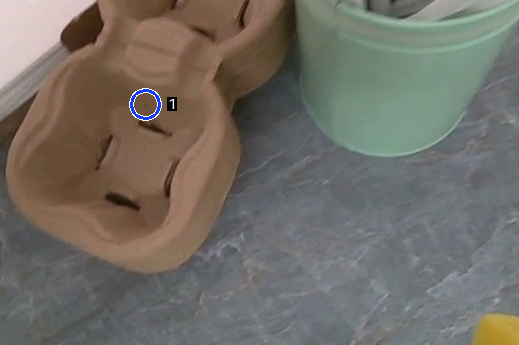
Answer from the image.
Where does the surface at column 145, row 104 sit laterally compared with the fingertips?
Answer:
Left by 4.3 cm
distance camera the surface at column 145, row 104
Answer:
31.1 cm
